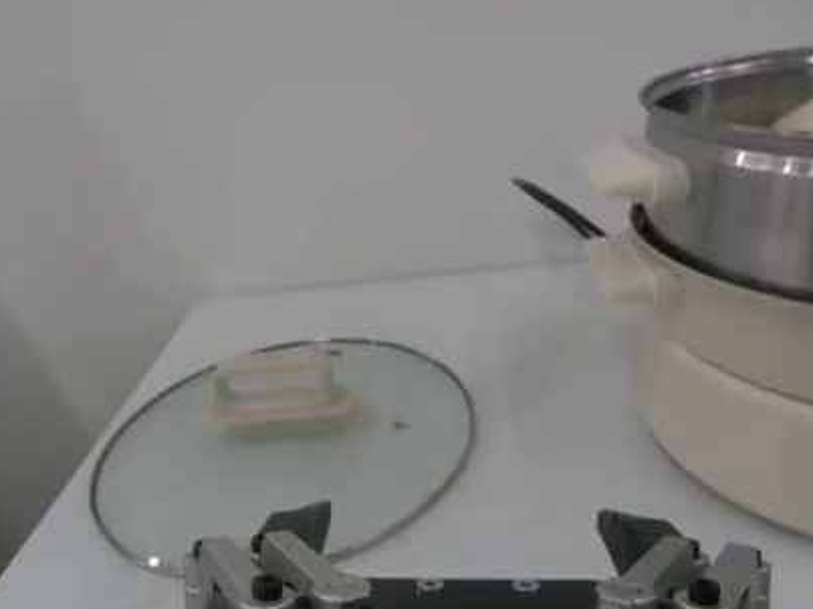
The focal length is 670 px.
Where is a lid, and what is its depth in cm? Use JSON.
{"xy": [331, 420], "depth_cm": 50.1}
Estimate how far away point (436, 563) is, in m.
0.387
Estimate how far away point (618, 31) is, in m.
0.603
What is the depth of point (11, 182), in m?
0.671
